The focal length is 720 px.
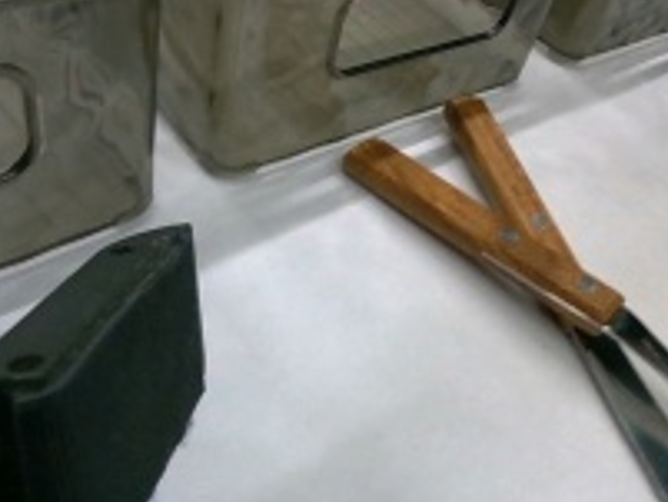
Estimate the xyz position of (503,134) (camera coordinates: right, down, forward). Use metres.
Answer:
(0.061, -0.041, 0.250)

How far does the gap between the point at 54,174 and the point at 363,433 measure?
0.318 ft

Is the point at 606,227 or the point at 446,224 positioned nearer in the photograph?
the point at 446,224

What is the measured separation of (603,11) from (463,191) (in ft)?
0.408

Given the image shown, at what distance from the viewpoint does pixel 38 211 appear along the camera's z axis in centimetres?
18.5

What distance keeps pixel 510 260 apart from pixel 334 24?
0.085 meters

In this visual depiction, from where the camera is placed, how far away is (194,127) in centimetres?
22.6

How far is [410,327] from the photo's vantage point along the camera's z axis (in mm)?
203

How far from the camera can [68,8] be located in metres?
0.149

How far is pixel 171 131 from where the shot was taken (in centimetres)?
24.0

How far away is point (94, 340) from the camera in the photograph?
2.87 inches

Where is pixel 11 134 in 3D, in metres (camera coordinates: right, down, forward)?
(-0.095, -0.035, 0.225)

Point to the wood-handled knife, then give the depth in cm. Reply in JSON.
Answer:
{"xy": [643, 397], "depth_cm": 19.2}

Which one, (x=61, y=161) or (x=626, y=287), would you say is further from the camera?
(x=626, y=287)

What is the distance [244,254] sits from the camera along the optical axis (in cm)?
21.1

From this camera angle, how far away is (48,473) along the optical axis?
0.068 m

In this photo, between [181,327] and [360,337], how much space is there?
0.355 feet

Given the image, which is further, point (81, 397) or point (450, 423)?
point (450, 423)
